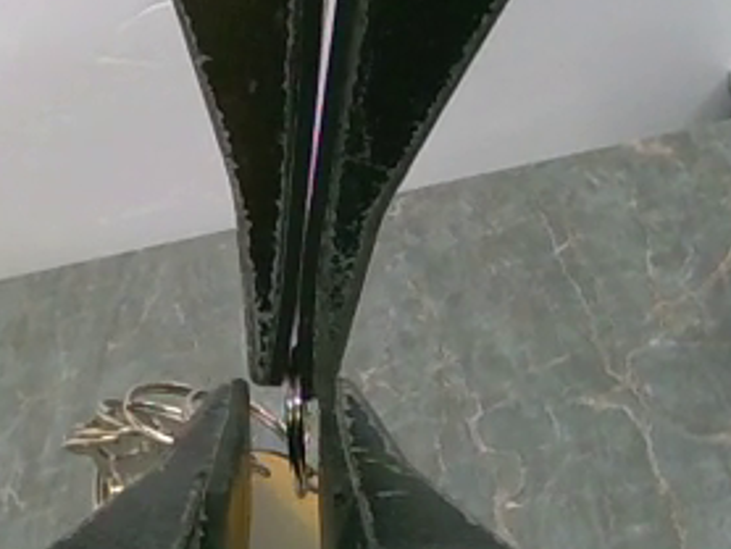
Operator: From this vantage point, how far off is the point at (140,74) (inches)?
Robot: 30.2
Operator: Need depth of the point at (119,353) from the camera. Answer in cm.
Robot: 69.1
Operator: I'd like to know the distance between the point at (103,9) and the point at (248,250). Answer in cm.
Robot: 66.1
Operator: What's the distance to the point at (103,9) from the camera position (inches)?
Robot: 29.1
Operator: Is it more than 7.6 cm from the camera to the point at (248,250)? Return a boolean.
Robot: True
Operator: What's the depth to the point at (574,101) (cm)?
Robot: 74.9
